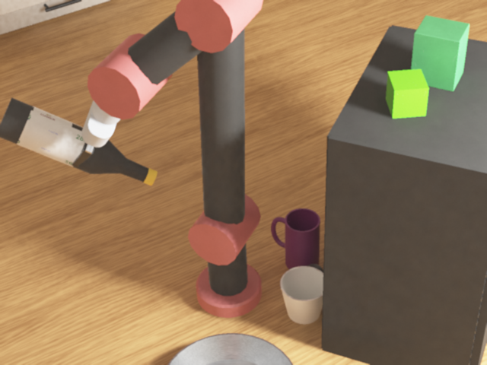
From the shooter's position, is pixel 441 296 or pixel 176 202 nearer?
pixel 441 296

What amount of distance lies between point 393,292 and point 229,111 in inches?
15.78

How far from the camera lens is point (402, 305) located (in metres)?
1.54

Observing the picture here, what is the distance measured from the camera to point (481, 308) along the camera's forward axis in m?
1.48

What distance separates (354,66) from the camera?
2.40m

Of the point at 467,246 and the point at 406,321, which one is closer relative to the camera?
the point at 467,246

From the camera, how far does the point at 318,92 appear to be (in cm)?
231.8

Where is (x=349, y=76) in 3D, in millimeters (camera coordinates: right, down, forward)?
(269, -269, 2366)

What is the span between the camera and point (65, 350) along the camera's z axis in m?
1.72

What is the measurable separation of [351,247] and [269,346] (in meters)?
0.27

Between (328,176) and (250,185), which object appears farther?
(250,185)

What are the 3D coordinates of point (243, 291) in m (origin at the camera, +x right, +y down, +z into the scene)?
(-0.001, 0.207, 1.768)

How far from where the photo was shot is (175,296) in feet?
5.94

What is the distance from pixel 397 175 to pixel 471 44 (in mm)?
330

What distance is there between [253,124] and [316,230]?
1.679ft

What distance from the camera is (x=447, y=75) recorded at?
4.744 feet

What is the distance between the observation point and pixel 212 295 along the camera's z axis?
1.76 meters
